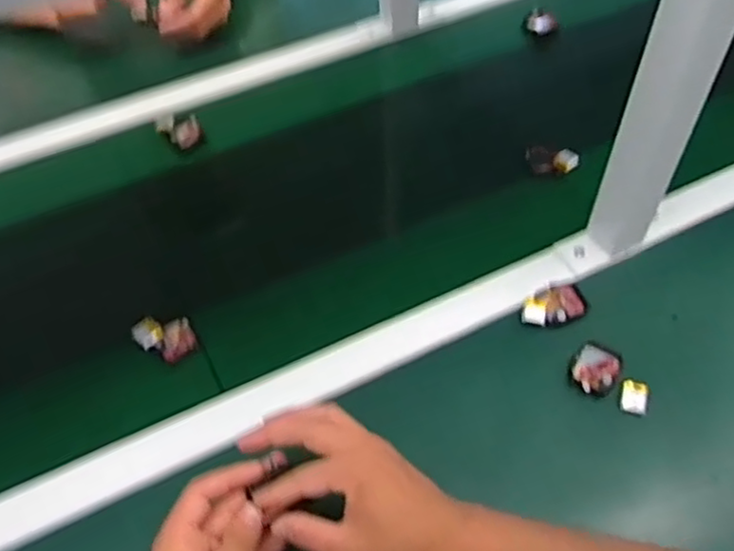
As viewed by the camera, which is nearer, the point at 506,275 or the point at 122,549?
the point at 122,549

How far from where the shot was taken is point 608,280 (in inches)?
24.13

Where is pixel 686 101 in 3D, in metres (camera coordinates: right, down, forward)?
(0.242, -0.132, 0.506)

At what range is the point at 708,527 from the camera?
0.518m

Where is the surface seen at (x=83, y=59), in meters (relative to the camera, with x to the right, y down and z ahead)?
(-0.378, -0.288, 0.896)

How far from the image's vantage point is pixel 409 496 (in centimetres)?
42.5

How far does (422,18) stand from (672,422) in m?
0.605

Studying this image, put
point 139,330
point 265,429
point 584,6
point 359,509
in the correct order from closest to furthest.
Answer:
point 359,509
point 265,429
point 139,330
point 584,6

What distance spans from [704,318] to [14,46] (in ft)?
2.988

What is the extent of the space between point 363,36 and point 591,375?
1.764 feet

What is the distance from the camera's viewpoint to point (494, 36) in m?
0.882

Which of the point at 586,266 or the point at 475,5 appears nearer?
the point at 586,266

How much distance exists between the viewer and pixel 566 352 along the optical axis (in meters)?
0.572

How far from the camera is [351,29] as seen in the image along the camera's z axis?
2.833 ft

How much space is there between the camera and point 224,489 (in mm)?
447

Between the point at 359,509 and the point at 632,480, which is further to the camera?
the point at 632,480

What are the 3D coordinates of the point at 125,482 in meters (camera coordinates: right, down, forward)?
(-0.203, 0.174, 0.566)

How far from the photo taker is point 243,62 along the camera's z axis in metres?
0.899

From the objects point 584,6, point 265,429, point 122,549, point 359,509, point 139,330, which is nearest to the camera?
point 359,509

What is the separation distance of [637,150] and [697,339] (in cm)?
16.9

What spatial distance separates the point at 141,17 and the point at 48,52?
15.8 cm

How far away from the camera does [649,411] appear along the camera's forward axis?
53.2cm

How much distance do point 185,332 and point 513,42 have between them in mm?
572
